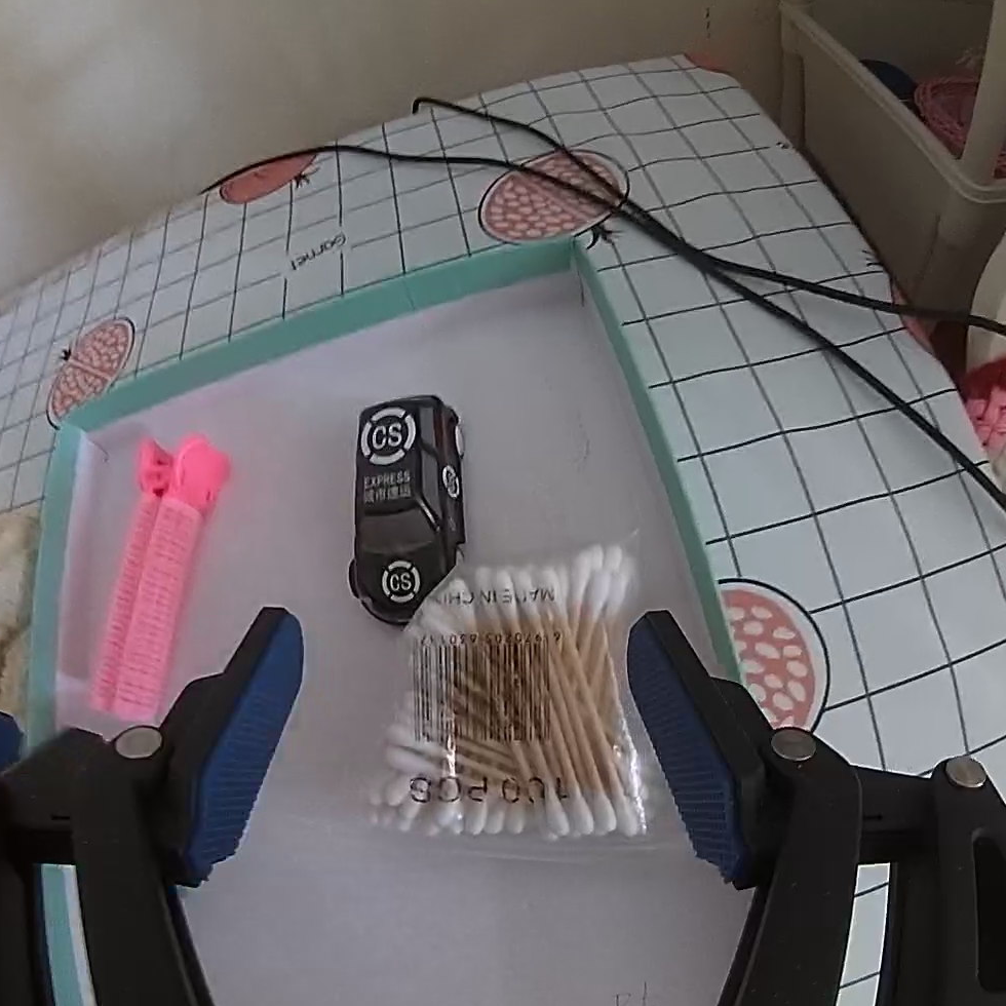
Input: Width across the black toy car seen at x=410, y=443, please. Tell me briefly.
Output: About 1.2 inches.
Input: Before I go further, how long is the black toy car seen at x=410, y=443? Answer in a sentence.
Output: It's 2.7 inches long.
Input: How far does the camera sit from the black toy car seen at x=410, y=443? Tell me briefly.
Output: About 7.2 inches from the camera.
